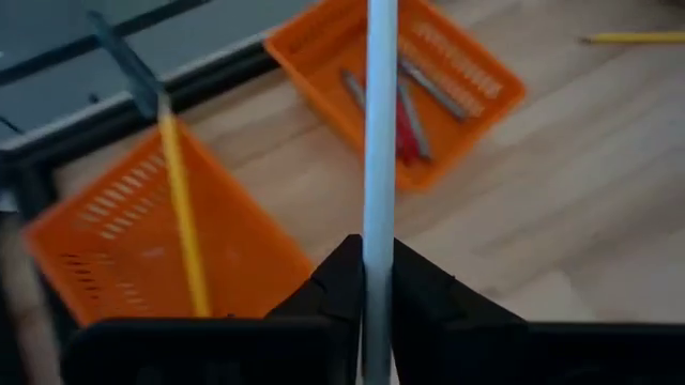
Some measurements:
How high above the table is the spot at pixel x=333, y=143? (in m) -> 0.00 metres
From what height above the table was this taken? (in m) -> 0.26 metres
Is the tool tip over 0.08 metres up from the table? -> yes
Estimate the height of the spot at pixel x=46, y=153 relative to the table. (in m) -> 0.02 metres
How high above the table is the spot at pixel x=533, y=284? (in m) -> 0.00 metres
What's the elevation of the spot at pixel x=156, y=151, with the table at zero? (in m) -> 0.05 metres
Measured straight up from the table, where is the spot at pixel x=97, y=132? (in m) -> 0.02 metres
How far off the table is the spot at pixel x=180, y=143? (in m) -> 0.05 metres
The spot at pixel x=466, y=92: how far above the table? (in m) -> 0.02 metres
